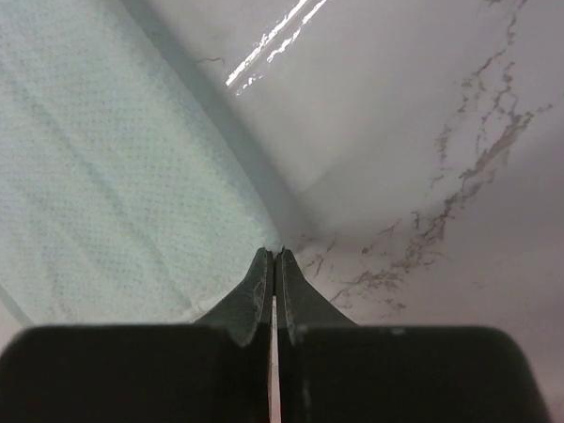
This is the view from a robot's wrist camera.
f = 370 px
How far do you reckon the surface at [14, 302] is from the surface at [429, 214]? -> 295 mm.
How far do you reckon the surface at [54, 49] is from the surface at [41, 198]? -> 86 mm.
How far do you reckon the surface at [410, 95] is from the surface at [94, 287]? -> 199 mm.
Give the depth of the surface at [54, 49] relative to the camera. -> 164 mm.
camera to the surface at [41, 198] distance pls -> 207 mm.
Taking the surface at [429, 214] as the closer one, how much farther is the surface at [14, 302]? -> 135 mm.
Camera-to-surface at [410, 95] range? -> 123 mm.
Tell me how far into the scene the surface at [441, 61] sits, measured from the camera. -> 116 mm.
